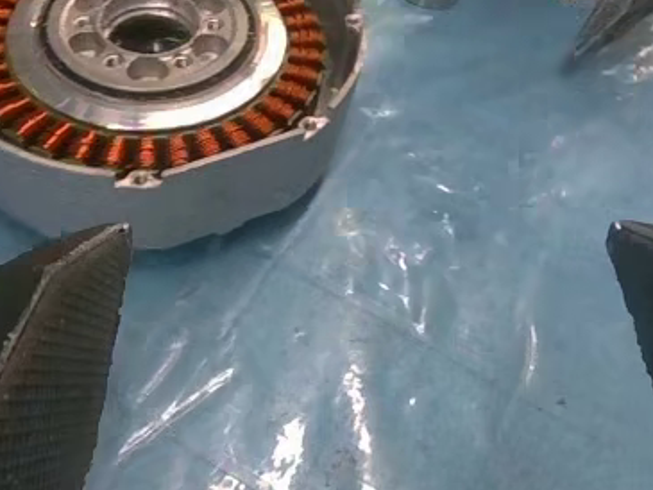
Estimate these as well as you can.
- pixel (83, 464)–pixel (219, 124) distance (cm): 7
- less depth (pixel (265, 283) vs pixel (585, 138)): pixel (265, 283)
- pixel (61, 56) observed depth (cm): 14
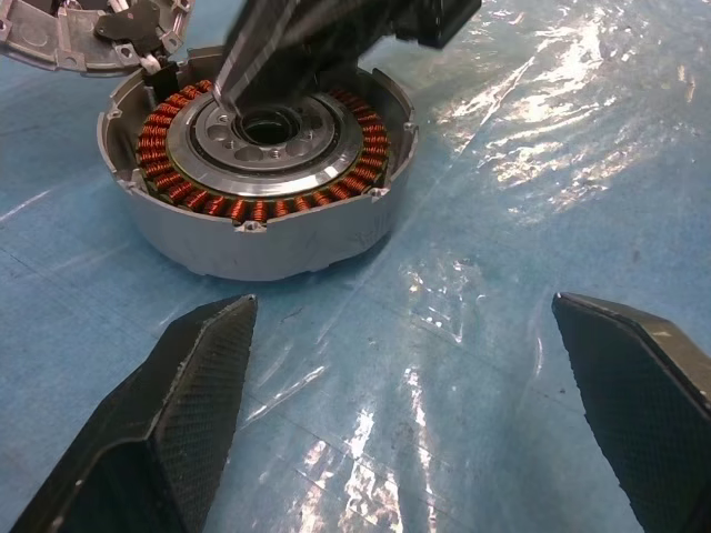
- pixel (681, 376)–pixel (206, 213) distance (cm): 11
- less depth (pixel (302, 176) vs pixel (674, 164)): pixel (302, 176)
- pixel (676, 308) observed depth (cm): 14
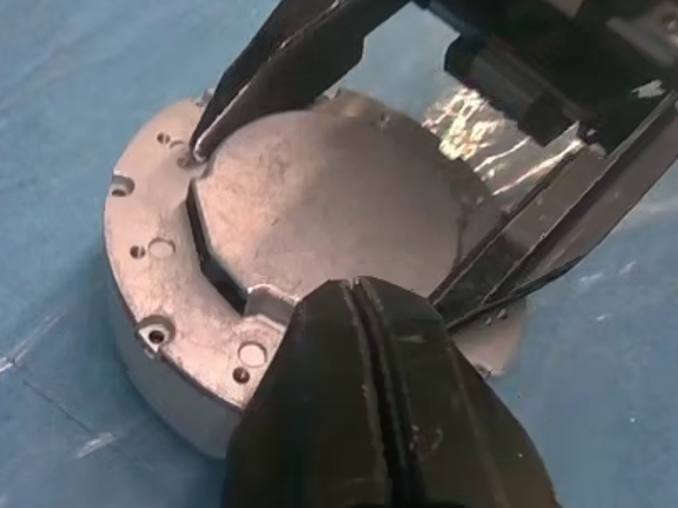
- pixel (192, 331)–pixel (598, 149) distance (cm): 9
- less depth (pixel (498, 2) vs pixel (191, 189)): pixel (191, 189)
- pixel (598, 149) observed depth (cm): 14
